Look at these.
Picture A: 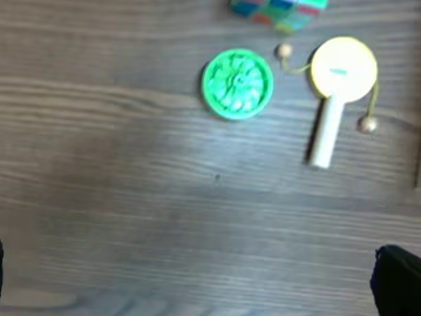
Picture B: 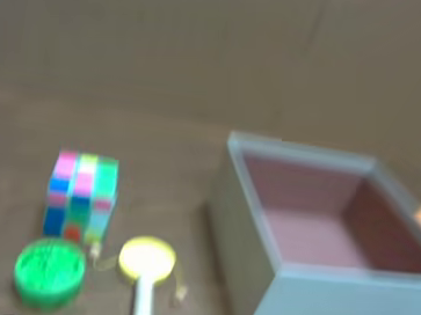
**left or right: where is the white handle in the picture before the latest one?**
Right

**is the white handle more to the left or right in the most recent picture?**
Left

